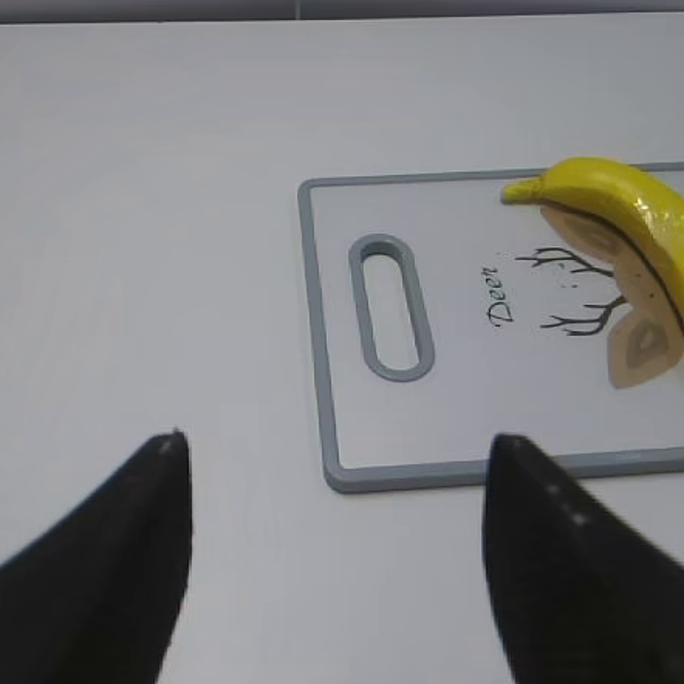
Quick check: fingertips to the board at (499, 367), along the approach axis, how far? Approx. 27.3 cm.
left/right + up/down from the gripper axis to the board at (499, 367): Move the gripper 9.2 cm right and 11.2 cm down.
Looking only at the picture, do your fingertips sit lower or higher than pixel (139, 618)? The fingertips are higher in the picture.
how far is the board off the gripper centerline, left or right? 9.2 cm right, approximately.
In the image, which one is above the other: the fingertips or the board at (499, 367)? The board at (499, 367) appears above the fingertips in the image.
